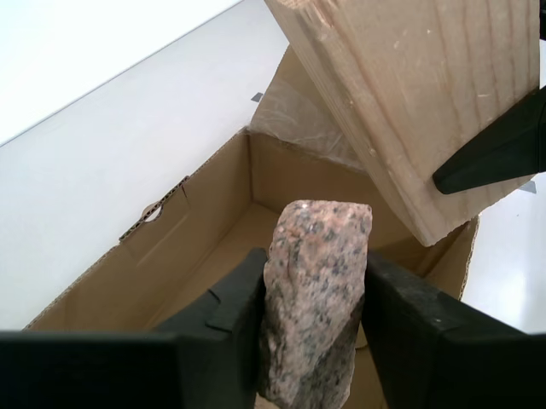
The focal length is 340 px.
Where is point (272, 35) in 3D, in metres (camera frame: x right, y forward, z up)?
(-0.013, 0.649, 0.341)

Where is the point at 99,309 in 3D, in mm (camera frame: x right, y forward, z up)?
(-125, 232, -70)

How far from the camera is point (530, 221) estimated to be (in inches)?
14.93

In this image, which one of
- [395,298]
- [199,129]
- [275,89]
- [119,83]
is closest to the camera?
[395,298]

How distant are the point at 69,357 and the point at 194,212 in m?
0.25

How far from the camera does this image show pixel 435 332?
0.06m

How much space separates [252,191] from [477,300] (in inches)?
9.70

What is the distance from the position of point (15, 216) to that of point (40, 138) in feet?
0.46

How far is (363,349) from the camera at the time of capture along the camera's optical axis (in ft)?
0.92

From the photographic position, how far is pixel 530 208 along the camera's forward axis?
15.43 inches

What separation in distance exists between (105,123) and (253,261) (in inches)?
18.46

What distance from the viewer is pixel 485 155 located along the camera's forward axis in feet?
0.36

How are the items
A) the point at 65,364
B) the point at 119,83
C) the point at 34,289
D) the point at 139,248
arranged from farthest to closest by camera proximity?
the point at 119,83
the point at 34,289
the point at 139,248
the point at 65,364

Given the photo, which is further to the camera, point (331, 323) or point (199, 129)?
point (199, 129)

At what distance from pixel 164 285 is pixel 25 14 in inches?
16.49

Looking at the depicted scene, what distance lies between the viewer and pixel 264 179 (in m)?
0.34

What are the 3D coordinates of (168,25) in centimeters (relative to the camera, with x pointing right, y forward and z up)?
(-21.3, 63.7, 35.5)

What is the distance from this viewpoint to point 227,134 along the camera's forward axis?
0.46 m

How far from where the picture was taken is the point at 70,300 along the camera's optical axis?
8.14 inches

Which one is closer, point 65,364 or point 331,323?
point 65,364

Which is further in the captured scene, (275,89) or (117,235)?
(117,235)

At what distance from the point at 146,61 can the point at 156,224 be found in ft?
1.51

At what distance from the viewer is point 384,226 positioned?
297mm
